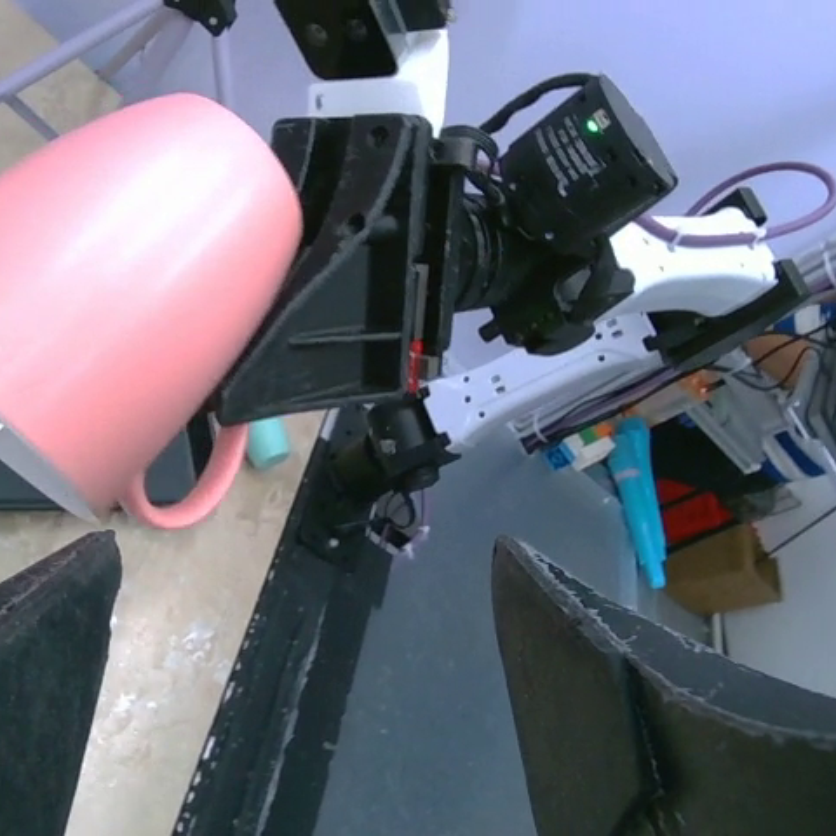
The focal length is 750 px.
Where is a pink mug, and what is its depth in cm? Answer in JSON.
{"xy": [63, 312], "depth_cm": 16.9}
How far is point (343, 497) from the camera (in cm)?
74.6
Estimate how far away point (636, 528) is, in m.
1.096
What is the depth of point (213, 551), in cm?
64.9
